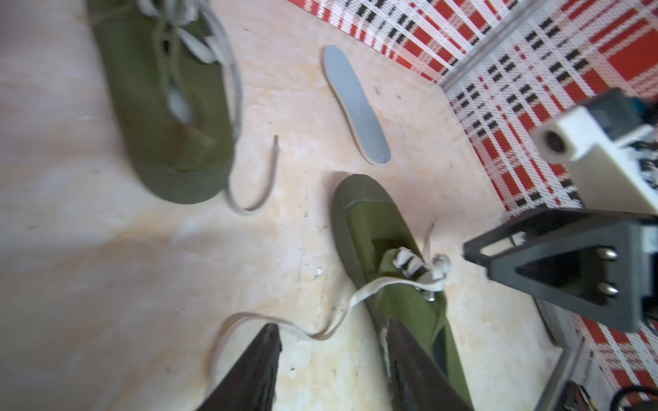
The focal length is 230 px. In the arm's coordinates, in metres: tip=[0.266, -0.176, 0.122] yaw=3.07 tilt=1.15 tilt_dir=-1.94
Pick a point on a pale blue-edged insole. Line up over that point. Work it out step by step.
Pale blue-edged insole: at (341, 76)
Where the gripper would land: (251, 349)
Gap right in the picture ≈ 0.074 m
Gap up in the picture ≈ 0.387 m
Picture right, in the arm's axes = (cos(yaw), sin(yaw)) = (cos(3.07), sin(3.07)) = (-0.997, 0.072)
Picture up, in the arm's axes = (-sin(yaw), cos(yaw)) = (-0.072, -0.997)
Move = gap right * picture right + gap up * picture up = 0.074 * (-0.997, 0.072) + 0.387 * (-0.072, -0.997) = (-0.102, -0.381) m
Goal = tip + move = (0.266, -0.176) + (-0.102, -0.381) = (0.164, -0.557) m
Distance to move = sqrt((-0.102)^2 + (-0.381)^2) = 0.394 m
Lined up before moving (within 0.02 m)? 0.394 >= 0.02, so no
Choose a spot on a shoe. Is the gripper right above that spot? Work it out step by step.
Shoe: at (375, 244)
Where the gripper would land: (251, 349)
Gap right in the picture ≈ 0.096 m
Gap up in the picture ≈ 0.086 m
Picture right, in the arm's axes = (cos(yaw), sin(yaw)) = (cos(3.07), sin(3.07)) = (-0.997, 0.072)
Picture up, in the arm's axes = (-sin(yaw), cos(yaw)) = (-0.072, -0.997)
Move = gap right * picture right + gap up * picture up = 0.096 * (-0.997, 0.072) + 0.086 * (-0.072, -0.997) = (-0.102, -0.079) m
Goal = tip + move = (0.266, -0.176) + (-0.102, -0.079) = (0.164, -0.255) m
Distance to move = sqrt((-0.102)^2 + (-0.079)^2) = 0.129 m
Lined up (within 0.02 m)? 0.129 >= 0.02, so no
